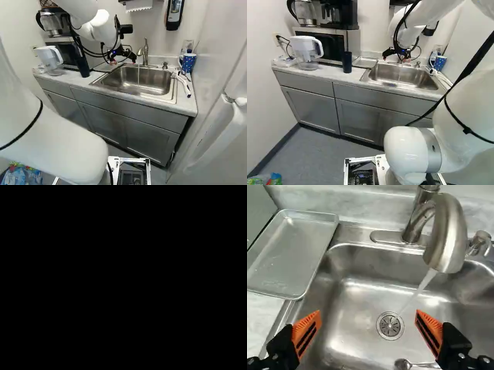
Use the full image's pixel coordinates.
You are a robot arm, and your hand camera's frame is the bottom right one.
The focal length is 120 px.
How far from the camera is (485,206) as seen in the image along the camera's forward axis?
36.8cm

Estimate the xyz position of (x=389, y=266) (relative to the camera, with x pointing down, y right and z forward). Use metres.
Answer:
(-0.041, 0.071, 0.458)

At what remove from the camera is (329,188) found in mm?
404

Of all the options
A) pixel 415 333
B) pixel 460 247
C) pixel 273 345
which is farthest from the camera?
pixel 415 333

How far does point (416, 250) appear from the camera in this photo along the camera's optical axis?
0.39 meters

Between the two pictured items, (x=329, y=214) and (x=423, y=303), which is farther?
(x=423, y=303)

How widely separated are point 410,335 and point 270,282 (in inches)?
20.49

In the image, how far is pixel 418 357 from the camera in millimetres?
435

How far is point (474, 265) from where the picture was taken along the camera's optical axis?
0.38 metres

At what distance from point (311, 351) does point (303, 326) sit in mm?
311

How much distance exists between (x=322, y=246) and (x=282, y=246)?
13.7 centimetres

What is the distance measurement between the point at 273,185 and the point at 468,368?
2.153 feet

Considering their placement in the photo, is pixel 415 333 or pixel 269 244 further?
pixel 415 333

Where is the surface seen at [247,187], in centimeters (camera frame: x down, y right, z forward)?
(-25.4, -34.8, 33.2)

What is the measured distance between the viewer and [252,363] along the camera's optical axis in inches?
3.55

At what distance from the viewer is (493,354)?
0.31 meters

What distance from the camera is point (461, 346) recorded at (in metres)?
0.10

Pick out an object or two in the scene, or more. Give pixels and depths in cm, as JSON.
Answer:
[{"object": "smooth steel sink", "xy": [352, 336], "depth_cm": 46.4}, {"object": "shallow rectangular metal tray", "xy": [284, 255], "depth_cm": 38.5}]
